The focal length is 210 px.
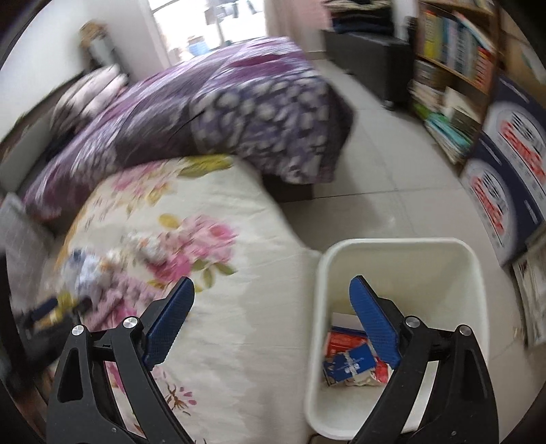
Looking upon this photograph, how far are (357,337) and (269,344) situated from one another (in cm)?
25.1

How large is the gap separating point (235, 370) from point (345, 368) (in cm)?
23.9

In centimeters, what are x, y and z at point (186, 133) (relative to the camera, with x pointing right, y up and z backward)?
(-18.8, 19.3, -39.8)

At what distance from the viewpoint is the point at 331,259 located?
0.732 feet

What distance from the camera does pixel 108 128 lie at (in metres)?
0.492

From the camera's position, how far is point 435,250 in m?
0.209

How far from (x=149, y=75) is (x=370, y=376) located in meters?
3.025

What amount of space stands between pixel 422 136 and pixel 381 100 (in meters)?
0.366

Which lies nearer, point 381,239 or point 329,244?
point 381,239

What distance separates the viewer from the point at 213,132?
0.395 metres

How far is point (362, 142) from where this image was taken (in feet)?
2.437

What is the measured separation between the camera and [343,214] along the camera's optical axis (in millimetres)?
569

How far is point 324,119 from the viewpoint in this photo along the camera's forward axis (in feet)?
1.266

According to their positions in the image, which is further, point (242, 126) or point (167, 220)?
point (242, 126)

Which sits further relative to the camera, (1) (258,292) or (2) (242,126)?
(2) (242,126)

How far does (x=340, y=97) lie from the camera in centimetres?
38.9

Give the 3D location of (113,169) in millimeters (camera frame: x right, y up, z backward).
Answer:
(-450, 151, -451)

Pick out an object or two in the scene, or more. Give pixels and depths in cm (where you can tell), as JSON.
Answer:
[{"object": "purple patterned quilt", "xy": [218, 109], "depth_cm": 37.5}, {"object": "bookshelf", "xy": [454, 68]}, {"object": "tiled floor", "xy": [385, 170], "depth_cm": 63.7}, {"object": "white bin", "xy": [392, 246], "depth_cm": 21.9}]
